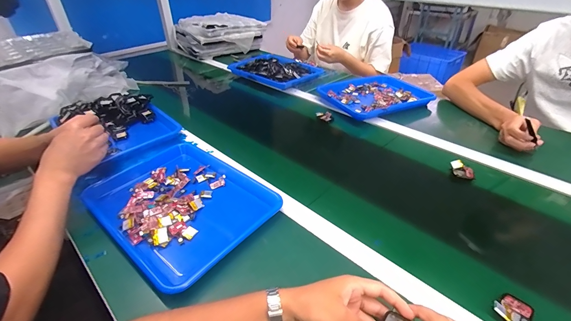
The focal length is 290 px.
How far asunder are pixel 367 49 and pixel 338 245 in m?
0.93

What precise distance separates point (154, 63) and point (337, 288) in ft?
4.16

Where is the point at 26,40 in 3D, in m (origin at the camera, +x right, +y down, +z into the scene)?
(-0.823, -0.382, 0.911)

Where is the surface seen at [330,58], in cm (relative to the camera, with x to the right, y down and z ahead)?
(17.5, -39.5, 111.5)

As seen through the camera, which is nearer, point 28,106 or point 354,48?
point 28,106

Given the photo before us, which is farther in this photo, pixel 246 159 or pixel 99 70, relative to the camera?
pixel 99 70

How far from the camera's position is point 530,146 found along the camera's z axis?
2.174 ft

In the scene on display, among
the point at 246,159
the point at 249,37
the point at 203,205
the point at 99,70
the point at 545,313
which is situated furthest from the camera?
the point at 249,37

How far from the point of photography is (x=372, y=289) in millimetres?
351

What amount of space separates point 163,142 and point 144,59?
692 millimetres

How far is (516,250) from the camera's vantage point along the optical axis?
919 mm

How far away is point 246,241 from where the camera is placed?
0.46 m

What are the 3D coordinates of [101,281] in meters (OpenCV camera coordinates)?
(-0.293, 0.193, 0.458)

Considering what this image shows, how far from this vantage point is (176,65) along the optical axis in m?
1.36

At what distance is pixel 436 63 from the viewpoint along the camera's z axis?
2443 mm

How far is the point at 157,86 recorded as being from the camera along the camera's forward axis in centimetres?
103.7

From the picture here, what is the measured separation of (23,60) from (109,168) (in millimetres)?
456

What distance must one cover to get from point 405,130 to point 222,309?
0.64m

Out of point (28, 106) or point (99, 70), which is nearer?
point (28, 106)

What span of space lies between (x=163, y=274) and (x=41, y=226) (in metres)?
0.20

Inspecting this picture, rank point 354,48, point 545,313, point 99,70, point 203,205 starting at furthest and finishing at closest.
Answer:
point 354,48
point 99,70
point 203,205
point 545,313

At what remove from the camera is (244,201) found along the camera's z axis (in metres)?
0.54

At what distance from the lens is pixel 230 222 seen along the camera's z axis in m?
0.51
